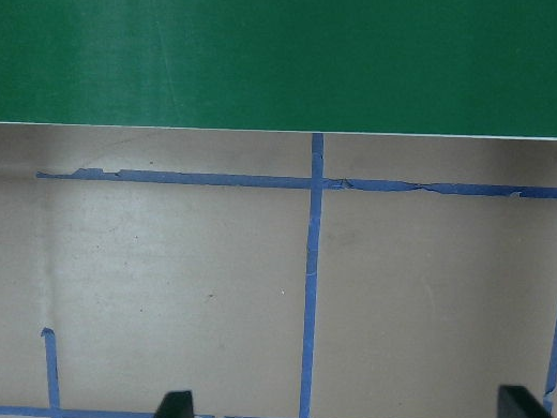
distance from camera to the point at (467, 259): 44.8 cm.
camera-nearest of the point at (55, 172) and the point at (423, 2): The point at (423, 2).
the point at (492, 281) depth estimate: 45.0 cm.
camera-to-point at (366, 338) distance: 46.7 cm.
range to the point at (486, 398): 47.3 cm.
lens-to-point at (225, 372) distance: 48.1 cm.
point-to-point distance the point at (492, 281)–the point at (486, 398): 12.1 cm.
